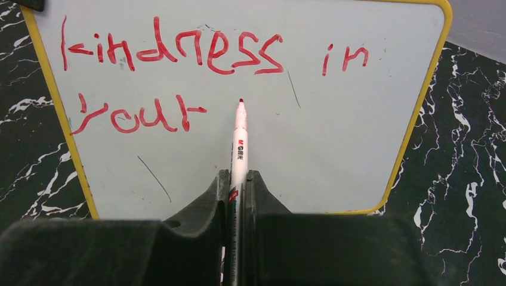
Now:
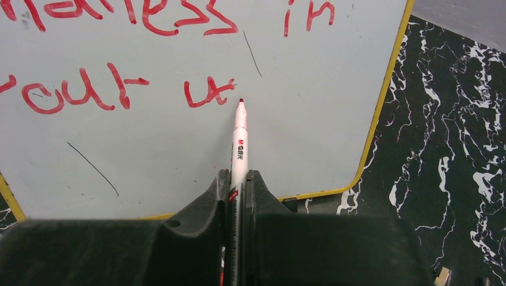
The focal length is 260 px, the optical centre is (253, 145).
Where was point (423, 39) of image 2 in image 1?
[454, 64]
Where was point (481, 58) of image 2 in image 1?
out of view
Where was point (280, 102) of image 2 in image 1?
[315, 129]
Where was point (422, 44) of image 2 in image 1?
[453, 69]
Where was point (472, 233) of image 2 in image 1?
[500, 260]
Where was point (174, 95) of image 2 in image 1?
[226, 120]
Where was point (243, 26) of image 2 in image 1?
[287, 67]
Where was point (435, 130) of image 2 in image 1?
[463, 155]
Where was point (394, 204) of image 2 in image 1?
[418, 225]
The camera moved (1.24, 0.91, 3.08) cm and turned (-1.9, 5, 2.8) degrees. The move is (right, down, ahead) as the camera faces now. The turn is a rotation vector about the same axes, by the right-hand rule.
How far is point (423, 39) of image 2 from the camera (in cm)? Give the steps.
In image 1: (454, 64)
Lens distortion: small
Without the rotation = (454, 64) rotated by (1.9, -5, -2.8) degrees = (418, 51)
Disparity in y = 51 − 39 = 12 px
Pixels from centre = 51 − 145 = -94 px
Depth = (focal length × move down − pixels from centre × move ahead) / disparity = (260 × 0.91 − (-94) × 3.08) / 12 = (236.6 − (-289.52)) / 12 = 526.12 / 12 = 43.8 cm
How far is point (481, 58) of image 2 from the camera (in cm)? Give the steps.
In image 1: out of view, so can't triangulate
Estimated depth ≈ 43.4 cm
